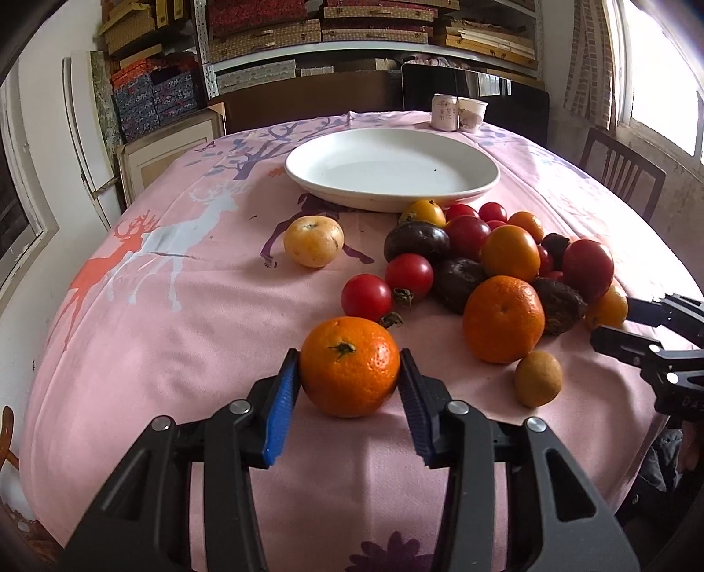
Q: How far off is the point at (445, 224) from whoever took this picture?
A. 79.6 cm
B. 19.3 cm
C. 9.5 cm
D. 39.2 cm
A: B
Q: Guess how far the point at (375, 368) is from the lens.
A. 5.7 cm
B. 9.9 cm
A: B
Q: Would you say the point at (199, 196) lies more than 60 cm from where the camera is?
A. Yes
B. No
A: B
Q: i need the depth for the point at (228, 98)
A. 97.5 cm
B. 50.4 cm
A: A
